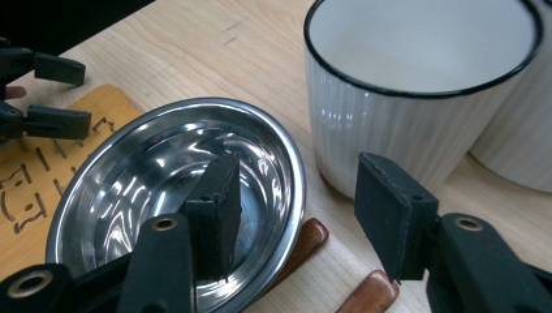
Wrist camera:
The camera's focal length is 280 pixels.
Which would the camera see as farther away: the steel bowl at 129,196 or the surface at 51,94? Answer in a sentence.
The surface at 51,94 lies farther out.
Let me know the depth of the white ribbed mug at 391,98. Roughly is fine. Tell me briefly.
Somewhere near 94 millimeters.
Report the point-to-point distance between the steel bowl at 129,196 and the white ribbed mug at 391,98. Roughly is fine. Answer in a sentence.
That's roughly 163 millimeters.
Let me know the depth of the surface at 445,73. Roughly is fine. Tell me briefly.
152 millimeters or so.
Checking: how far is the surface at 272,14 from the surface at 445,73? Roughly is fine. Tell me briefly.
Around 214 millimeters, point to point.
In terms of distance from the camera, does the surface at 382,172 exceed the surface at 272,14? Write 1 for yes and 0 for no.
0
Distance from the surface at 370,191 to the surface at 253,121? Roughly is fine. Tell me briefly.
Estimated: 96 millimeters.
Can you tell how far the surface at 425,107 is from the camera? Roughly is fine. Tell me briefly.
Somewhere near 93 millimeters.
